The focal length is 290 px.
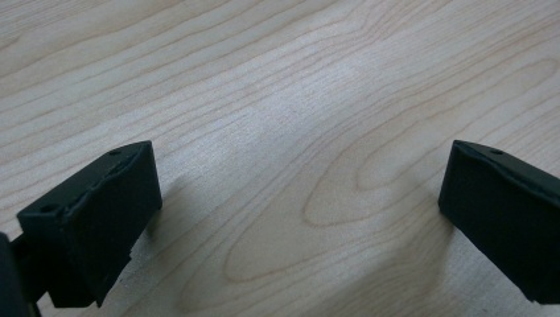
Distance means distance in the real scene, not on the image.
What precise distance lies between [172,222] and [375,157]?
0.076m

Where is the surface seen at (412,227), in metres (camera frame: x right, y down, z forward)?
(0.045, 0.024, 0.097)

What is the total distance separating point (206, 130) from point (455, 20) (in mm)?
128

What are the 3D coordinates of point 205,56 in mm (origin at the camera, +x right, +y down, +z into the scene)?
(-33, -45, 125)

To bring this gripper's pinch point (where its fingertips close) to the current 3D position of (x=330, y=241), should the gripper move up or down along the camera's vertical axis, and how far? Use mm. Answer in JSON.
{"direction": "down", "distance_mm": 32}

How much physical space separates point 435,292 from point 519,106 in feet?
0.282

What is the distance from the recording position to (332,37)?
131 mm

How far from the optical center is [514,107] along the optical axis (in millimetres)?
117

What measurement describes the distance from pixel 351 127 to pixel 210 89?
0.059 meters

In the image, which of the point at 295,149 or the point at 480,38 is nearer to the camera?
the point at 295,149

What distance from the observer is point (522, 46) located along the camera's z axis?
5.16 inches

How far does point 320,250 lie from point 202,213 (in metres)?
0.041

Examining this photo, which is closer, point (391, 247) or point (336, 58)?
point (391, 247)

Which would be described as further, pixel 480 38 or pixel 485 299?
pixel 480 38

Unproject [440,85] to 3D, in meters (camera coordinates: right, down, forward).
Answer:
(0.068, -0.031, 0.121)

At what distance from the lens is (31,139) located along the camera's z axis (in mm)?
107

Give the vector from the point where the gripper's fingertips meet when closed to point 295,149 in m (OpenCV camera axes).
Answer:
(0.001, 0.001, 0.000)

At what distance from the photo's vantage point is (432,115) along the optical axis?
115 millimetres

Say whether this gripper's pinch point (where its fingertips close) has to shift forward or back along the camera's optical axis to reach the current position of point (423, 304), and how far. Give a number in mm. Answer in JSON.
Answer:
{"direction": "back", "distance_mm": 19}

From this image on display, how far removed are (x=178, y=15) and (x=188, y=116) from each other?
0.057 meters

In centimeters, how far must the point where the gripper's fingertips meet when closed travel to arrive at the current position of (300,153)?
0.4

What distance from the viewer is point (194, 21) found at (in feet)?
0.437

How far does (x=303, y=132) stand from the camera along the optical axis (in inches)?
4.36

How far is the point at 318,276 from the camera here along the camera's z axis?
9.1 centimetres

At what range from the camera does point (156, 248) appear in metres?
0.093
